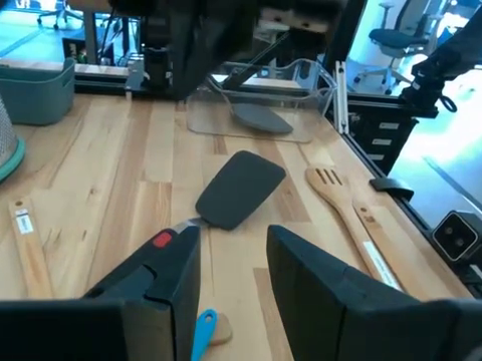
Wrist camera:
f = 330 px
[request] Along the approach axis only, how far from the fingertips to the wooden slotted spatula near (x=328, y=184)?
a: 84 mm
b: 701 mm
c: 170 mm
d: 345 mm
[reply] d
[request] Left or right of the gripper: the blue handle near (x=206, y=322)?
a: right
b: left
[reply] b
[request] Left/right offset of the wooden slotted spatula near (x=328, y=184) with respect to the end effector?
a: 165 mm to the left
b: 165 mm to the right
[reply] b
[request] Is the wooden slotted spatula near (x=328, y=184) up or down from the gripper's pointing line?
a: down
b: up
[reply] a
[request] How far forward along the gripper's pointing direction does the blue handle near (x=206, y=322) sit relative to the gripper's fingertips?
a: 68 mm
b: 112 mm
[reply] b
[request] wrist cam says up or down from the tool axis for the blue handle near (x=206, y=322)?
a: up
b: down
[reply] b
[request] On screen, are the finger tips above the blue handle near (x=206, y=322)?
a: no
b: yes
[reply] b
